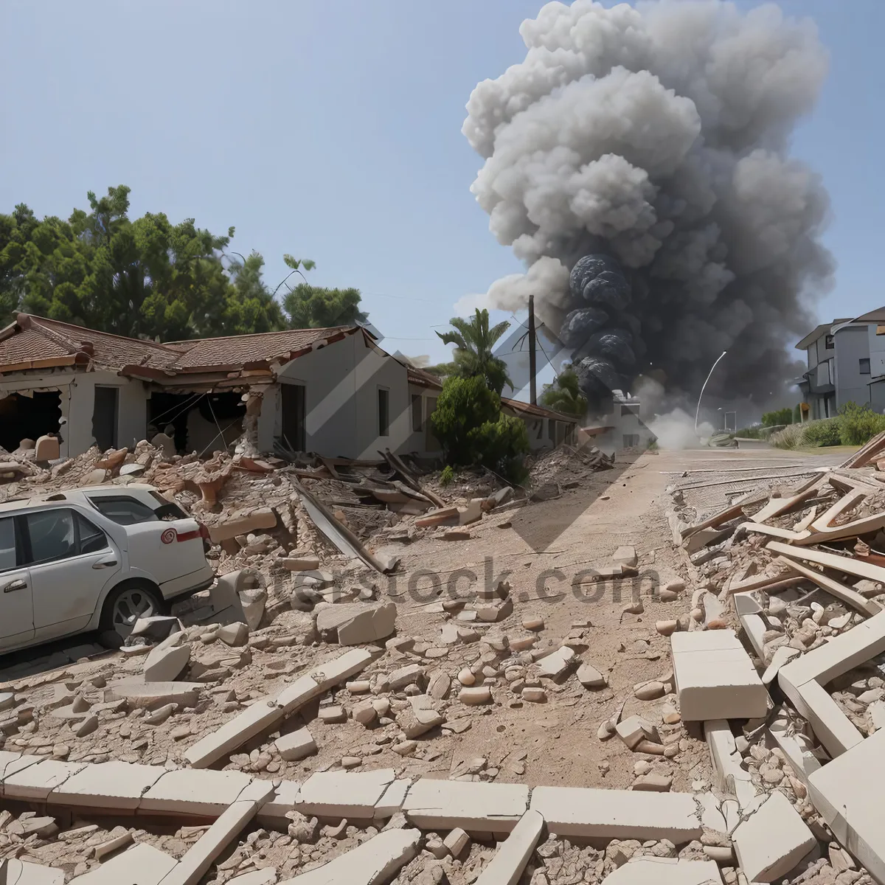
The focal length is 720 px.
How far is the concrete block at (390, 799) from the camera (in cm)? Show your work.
Opposite edges: (407, 778), (379, 819)
Actual size ≈ 26.4 cm
Apparent size = √((407 − 379)² + (819 − 778)²) = 50 px
Depth = focal length × actual size / apparent size = 720 × 26.4 / 50 = 380.2 cm
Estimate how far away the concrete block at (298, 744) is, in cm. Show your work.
Opposite edges: (279, 753), (313, 738)
Actual size ≈ 23.9 cm
Apparent size = √((313 − 279)² + (753 − 738)²) = 37 px
Depth = focal length × actual size / apparent size = 720 × 23.9 / 37 = 465.1 cm
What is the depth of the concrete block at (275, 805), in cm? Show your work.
Opposite edges: (287, 780), (269, 826)
Actual size ≈ 26.9 cm
Apparent size = √((287 − 269)² + (826 − 780)²) = 49 px
Depth = focal length × actual size / apparent size = 720 × 26.9 / 49 = 395.3 cm
